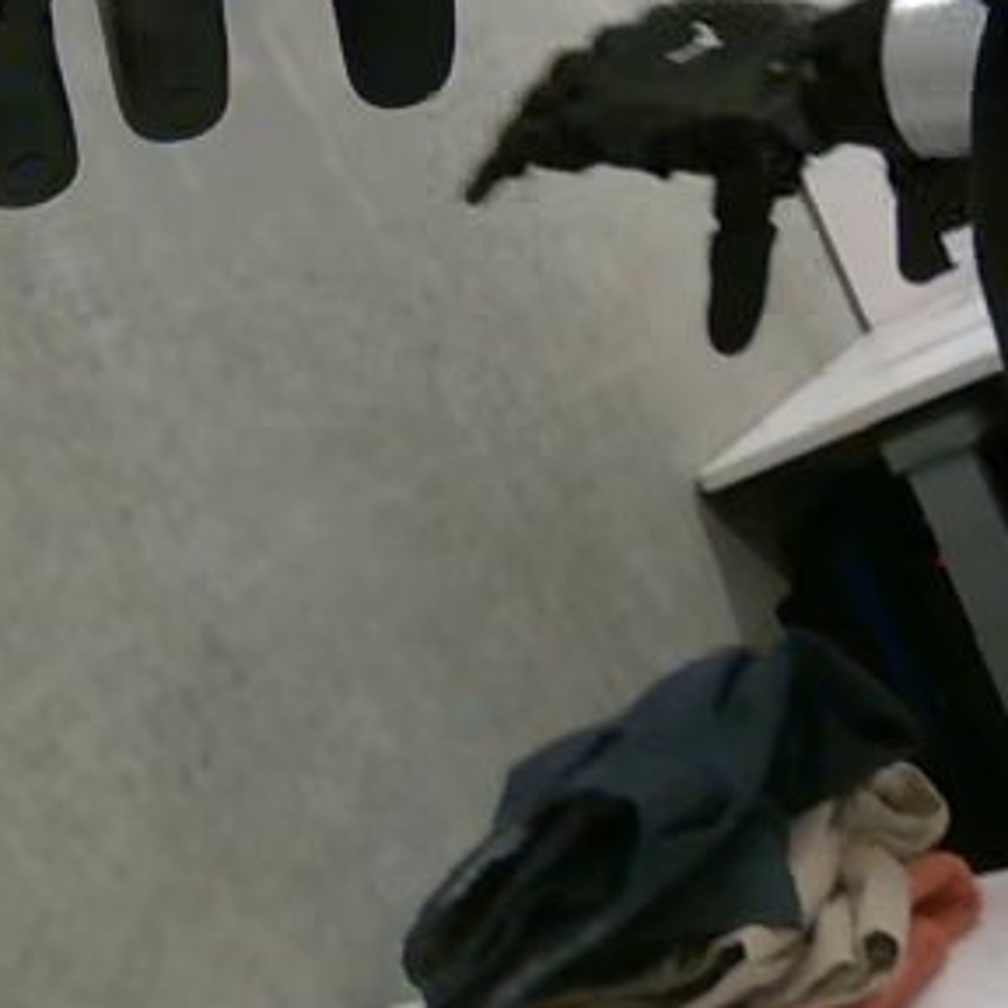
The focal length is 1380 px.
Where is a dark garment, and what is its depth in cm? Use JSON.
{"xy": [631, 848], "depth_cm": 54.9}
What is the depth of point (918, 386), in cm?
159.4
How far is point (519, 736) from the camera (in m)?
1.250
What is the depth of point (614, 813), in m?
0.551
